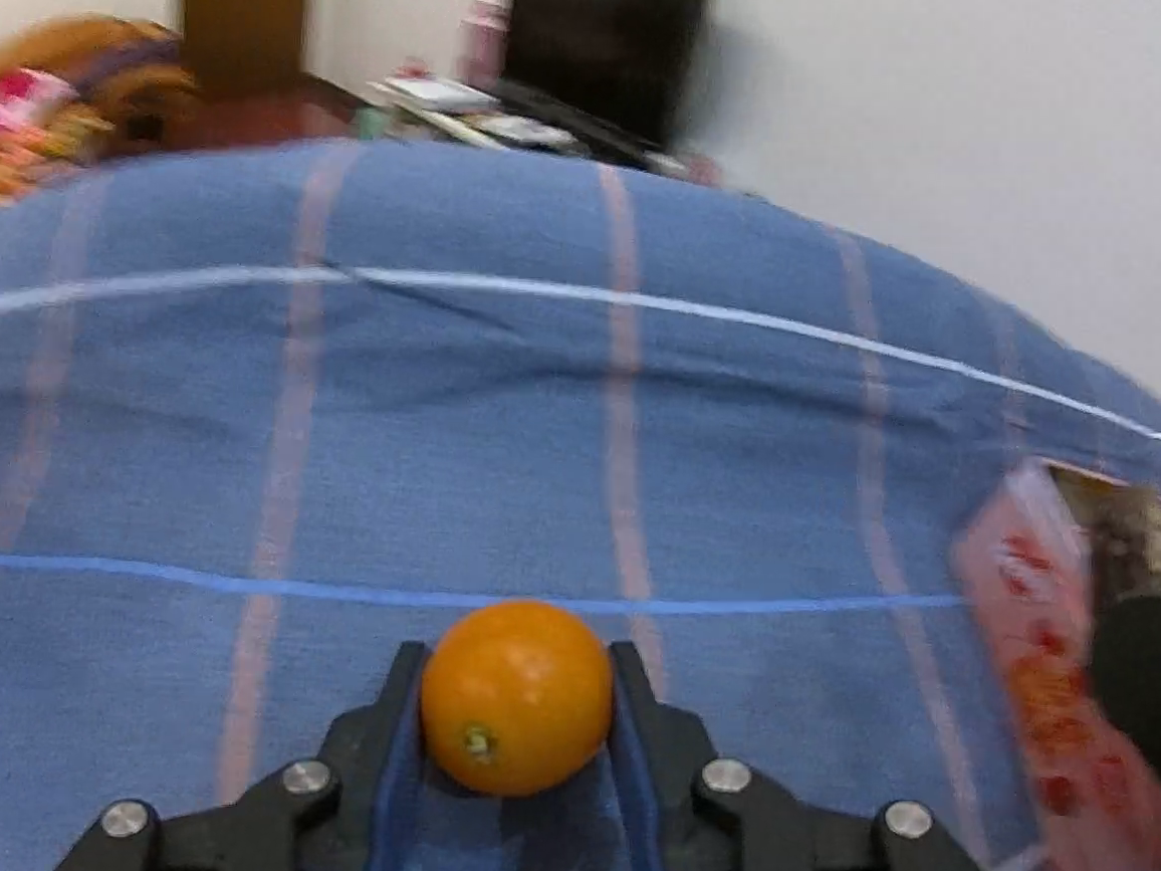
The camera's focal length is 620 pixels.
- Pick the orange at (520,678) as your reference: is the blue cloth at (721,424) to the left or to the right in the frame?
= right
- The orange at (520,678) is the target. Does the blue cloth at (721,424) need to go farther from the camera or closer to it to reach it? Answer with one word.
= closer
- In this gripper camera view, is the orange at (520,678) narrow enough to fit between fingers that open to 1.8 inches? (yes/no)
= yes
